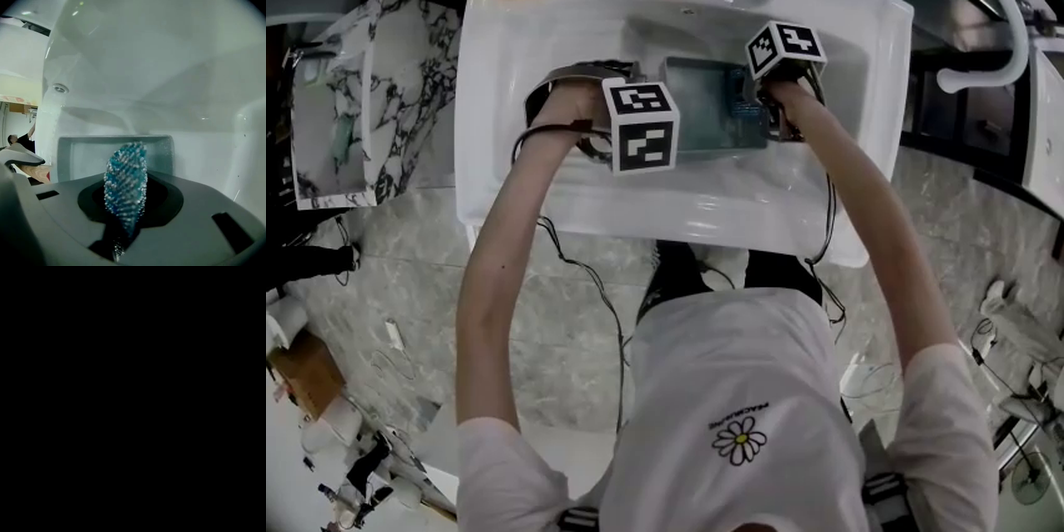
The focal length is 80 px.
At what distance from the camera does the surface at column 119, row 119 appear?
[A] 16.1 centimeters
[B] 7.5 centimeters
A
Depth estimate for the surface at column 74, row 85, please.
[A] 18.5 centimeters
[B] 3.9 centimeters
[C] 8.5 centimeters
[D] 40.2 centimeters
C
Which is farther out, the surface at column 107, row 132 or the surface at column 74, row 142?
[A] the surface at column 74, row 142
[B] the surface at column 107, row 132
B
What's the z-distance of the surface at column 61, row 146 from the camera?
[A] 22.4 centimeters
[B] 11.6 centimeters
B
